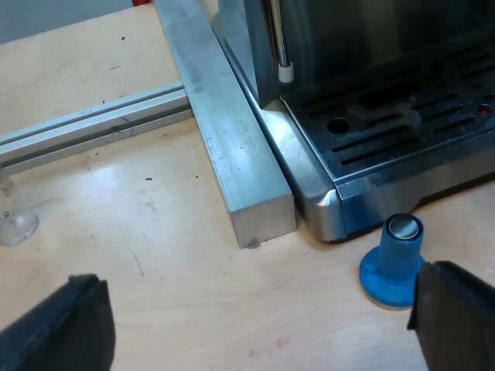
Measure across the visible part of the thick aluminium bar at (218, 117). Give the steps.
Real size ≈ 4.9 cm
Edge pixels: (198, 125), (250, 107)
Size in the image = sqrt((250 - 198)^2 + (125 - 107)^2) = 55 px
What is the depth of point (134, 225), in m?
0.425
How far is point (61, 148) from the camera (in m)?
0.493
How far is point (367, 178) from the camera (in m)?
0.350
